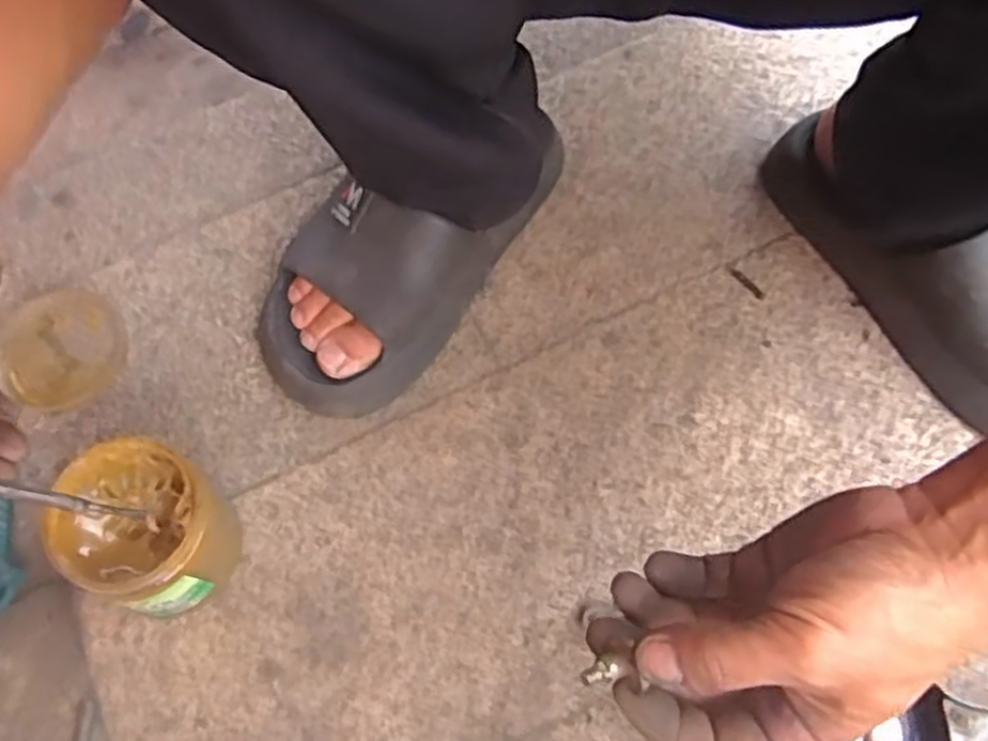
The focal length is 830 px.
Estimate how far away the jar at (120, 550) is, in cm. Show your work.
Opposite edges: (41, 528), (241, 528)
Real span ~ 11.1 cm
Span in the image = 241 - 41 = 200 px
Depth = focal length * real span / span in the image = 830 * 11.1 / 200 = 46.1 cm
